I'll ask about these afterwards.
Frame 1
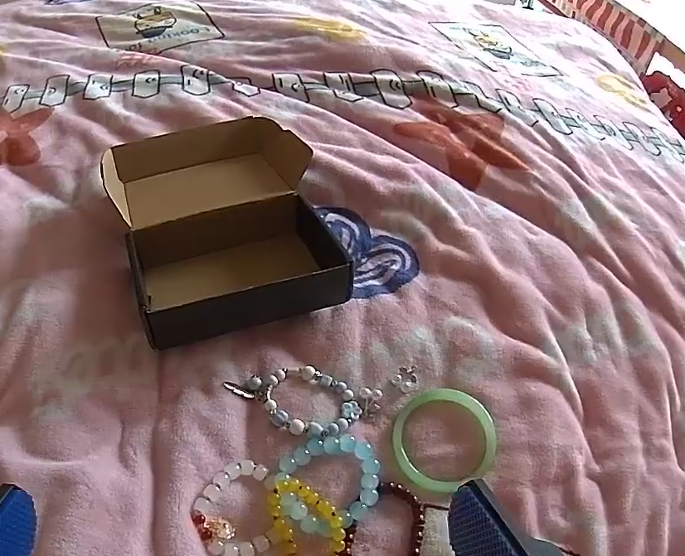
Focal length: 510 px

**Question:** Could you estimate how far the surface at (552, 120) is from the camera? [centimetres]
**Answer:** 65cm

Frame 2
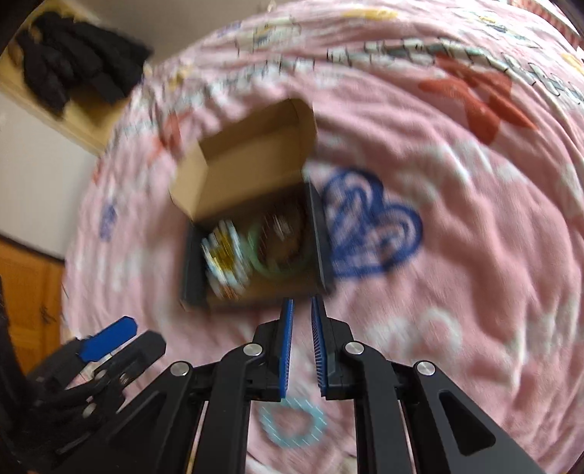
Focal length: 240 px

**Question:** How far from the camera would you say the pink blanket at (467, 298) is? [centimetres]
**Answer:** 14cm

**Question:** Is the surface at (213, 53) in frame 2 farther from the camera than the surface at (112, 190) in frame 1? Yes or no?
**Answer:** Yes

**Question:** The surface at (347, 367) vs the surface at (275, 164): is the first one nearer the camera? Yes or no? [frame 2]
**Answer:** Yes

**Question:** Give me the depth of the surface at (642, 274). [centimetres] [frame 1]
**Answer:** 48cm

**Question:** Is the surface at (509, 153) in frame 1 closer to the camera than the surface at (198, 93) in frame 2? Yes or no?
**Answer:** No

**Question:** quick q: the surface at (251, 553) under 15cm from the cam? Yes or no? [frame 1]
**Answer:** No

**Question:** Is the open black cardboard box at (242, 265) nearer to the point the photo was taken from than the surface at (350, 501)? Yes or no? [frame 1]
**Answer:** No

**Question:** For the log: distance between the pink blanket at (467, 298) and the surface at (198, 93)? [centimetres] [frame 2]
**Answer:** 57cm

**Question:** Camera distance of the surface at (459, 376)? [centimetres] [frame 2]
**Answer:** 13cm

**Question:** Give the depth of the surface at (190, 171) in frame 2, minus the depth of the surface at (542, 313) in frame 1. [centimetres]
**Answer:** -14cm

